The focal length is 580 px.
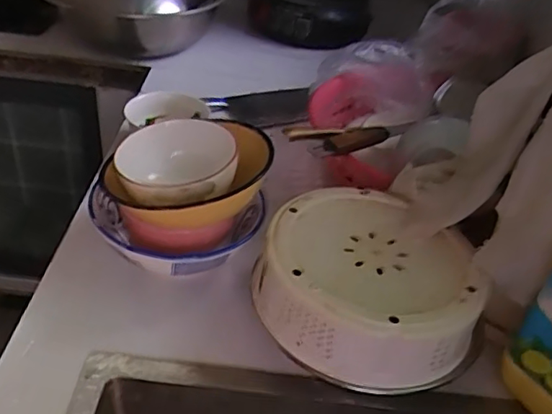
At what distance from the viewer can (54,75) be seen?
1051mm

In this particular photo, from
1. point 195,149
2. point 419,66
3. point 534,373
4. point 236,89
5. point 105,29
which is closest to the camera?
point 534,373

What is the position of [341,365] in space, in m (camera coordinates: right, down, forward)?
(0.056, 0.135, 0.491)

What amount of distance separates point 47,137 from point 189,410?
2.607 ft

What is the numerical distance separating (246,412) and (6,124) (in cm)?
86.4

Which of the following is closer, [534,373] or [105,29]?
[534,373]

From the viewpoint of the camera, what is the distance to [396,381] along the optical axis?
0.498m

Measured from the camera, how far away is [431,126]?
0.704 metres

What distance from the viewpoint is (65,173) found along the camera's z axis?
4.029ft

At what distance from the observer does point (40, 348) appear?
0.536m

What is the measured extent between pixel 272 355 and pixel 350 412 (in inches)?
3.57

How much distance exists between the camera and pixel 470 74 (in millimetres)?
881

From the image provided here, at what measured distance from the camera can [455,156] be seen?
25.27 inches

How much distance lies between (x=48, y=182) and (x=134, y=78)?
1.137 ft

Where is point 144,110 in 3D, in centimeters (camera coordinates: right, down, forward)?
(-19.0, -13.9, 83.1)

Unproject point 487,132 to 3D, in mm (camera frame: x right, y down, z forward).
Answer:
(213, -75, 579)

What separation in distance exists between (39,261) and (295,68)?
2.580ft

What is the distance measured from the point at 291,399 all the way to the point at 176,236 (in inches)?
7.64

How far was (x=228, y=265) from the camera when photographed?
65.1 centimetres

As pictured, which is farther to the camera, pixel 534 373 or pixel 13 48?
pixel 13 48

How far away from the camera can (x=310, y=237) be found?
1.806 ft

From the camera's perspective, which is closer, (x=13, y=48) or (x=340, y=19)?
(x=13, y=48)

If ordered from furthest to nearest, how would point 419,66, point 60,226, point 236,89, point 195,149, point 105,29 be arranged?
1. point 60,226
2. point 236,89
3. point 105,29
4. point 419,66
5. point 195,149
